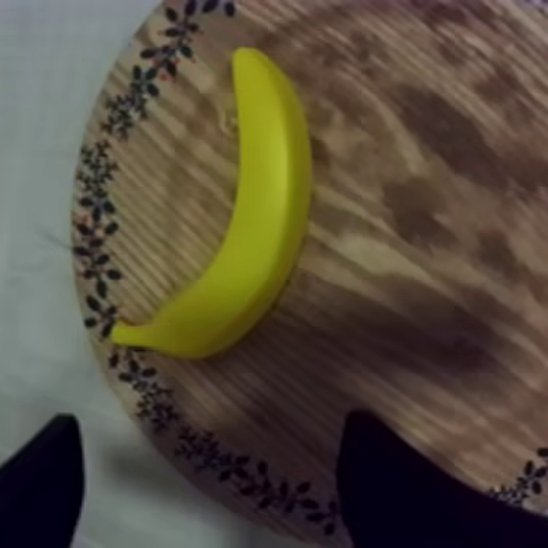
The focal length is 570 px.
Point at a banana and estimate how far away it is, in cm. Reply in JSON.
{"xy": [210, 315], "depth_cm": 26.6}
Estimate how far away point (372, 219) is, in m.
0.26
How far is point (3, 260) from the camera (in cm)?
33.6
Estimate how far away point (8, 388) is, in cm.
34.7
